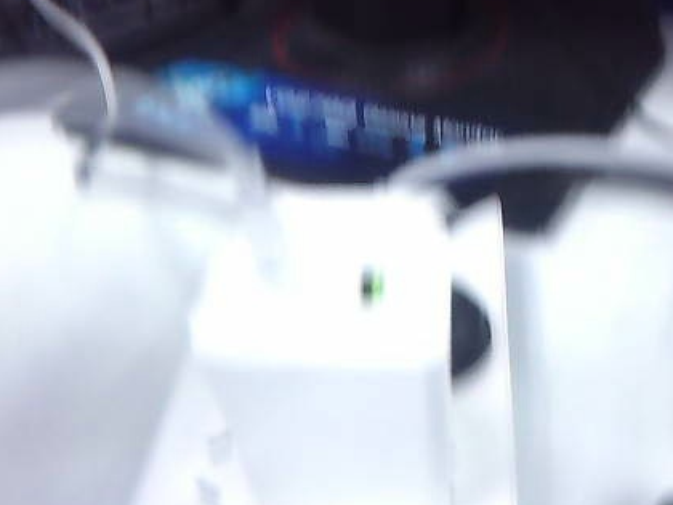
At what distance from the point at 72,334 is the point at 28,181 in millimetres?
104

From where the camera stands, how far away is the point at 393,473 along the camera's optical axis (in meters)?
0.146

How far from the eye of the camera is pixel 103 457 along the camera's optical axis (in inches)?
8.71

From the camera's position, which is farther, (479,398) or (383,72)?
(383,72)

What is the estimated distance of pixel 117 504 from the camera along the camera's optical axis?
0.690 feet

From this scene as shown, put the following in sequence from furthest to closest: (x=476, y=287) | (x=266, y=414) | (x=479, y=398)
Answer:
(x=476, y=287) → (x=479, y=398) → (x=266, y=414)

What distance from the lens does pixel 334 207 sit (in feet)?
0.468

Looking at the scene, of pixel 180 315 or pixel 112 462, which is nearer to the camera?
pixel 112 462

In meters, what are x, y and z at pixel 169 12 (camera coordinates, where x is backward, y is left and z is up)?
(-0.375, 0.084, 0.121)

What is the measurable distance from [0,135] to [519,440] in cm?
28.6

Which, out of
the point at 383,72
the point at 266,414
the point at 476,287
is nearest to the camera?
the point at 266,414

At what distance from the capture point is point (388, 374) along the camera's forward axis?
0.395ft

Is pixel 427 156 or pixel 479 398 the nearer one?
pixel 479 398

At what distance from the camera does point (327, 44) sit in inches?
14.26

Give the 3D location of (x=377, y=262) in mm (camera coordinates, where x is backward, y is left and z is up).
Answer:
(-130, -7, -2)

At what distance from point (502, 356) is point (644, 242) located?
99 millimetres

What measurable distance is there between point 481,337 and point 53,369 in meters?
0.146

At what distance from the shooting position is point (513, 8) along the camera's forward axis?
1.232ft

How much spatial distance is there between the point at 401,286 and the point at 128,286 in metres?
0.174

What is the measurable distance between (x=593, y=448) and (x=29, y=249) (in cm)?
22.3

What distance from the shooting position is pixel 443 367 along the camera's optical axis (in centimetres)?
12.0

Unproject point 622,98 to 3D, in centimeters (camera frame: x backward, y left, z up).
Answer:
(-31.5, -12.6, 6.8)

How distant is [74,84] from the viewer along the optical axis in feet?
1.193
